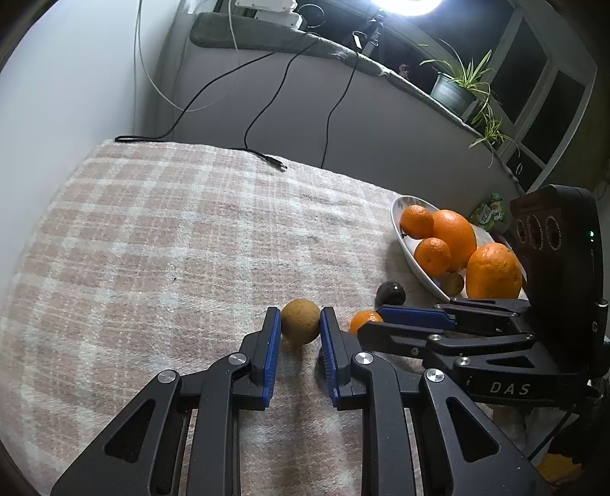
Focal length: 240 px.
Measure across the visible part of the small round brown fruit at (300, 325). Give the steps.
Physical span ≈ 2.6 cm
Opposite edges: (300, 299), (300, 345)
Apparent span = 345 - 299 = 46 px
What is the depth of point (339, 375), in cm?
7.4
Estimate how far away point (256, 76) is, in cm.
37.7
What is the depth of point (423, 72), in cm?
88.1
